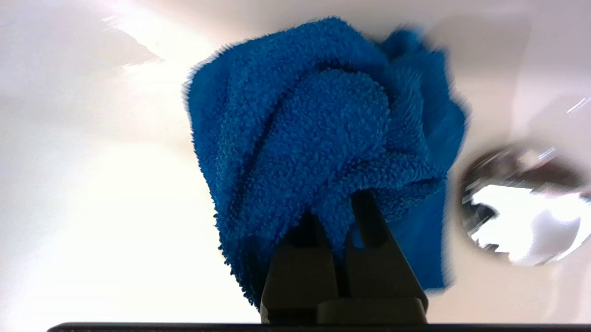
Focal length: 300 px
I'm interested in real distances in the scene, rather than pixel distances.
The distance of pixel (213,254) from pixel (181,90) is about 0.114 metres.
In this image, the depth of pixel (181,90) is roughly 0.203 metres.
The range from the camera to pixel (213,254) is 0.203 metres.
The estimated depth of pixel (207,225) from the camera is 0.204 metres.
